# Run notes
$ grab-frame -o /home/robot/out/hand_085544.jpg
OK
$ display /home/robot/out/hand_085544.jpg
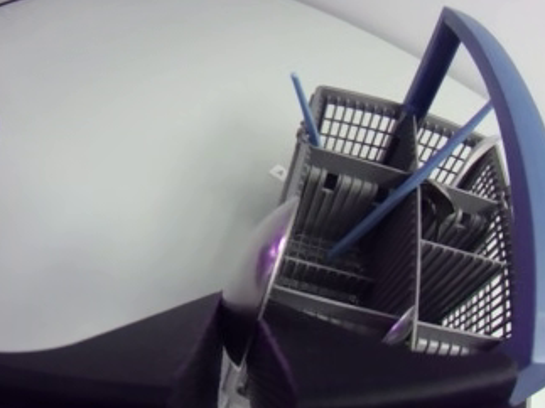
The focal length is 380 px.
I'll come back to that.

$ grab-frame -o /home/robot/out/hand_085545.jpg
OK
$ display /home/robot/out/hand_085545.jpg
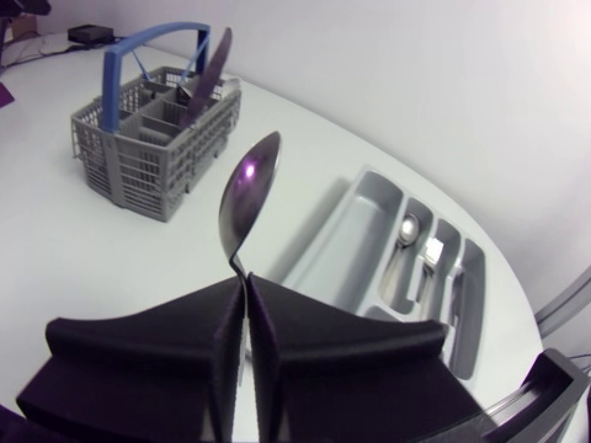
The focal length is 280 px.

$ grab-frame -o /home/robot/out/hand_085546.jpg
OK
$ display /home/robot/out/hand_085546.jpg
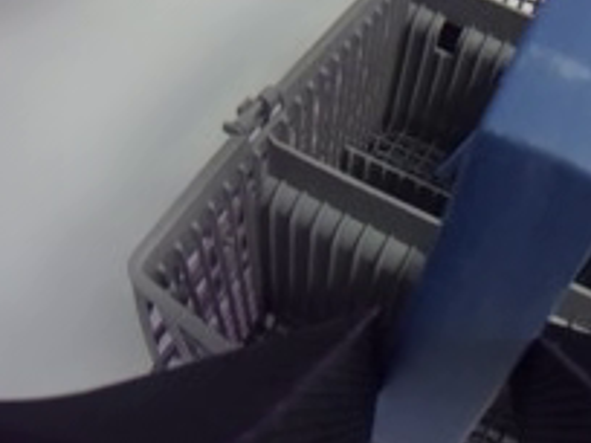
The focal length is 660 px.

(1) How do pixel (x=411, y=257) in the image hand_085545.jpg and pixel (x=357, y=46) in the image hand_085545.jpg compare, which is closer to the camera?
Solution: Pixel (x=411, y=257) in the image hand_085545.jpg.
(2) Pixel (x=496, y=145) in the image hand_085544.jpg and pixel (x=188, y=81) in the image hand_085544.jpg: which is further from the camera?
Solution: Pixel (x=188, y=81) in the image hand_085544.jpg.
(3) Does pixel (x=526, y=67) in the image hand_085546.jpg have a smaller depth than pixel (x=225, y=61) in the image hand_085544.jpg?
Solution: Yep.
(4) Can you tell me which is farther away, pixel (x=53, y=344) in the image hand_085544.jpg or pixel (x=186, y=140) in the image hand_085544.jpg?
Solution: Pixel (x=186, y=140) in the image hand_085544.jpg.
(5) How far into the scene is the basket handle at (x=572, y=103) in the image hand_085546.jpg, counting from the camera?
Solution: 65 millimetres.
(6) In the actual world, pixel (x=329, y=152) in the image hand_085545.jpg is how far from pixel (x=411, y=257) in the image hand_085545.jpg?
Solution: 273 millimetres.
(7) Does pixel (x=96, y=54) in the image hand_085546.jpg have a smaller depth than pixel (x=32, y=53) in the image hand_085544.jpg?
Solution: Yep.
